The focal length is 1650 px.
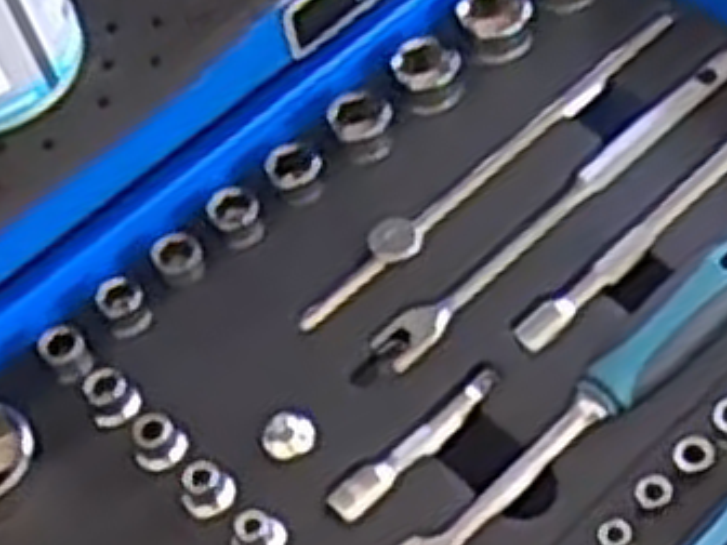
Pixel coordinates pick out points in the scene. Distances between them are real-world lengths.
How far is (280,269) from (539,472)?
0.130 metres

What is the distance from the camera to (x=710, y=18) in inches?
25.33

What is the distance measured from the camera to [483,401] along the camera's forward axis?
562mm

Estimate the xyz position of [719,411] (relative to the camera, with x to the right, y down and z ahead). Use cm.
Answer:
(11.7, 4.6, 53.3)

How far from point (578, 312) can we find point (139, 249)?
6.40 inches

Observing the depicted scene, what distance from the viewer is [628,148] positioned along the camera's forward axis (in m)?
0.618

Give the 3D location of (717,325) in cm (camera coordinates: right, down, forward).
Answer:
(12.1, 1.8, 56.0)

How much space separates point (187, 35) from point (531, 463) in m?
0.182

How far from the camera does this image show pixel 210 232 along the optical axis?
24.11 inches

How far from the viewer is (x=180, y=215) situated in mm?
626

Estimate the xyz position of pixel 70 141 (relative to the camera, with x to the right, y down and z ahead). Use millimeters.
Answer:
(-94, -42, 553)

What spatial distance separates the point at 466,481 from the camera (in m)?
0.545

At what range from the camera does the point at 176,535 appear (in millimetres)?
551

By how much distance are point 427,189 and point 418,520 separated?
14.2 cm

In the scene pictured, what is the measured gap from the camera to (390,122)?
64.0 centimetres

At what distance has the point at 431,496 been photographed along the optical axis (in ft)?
1.784
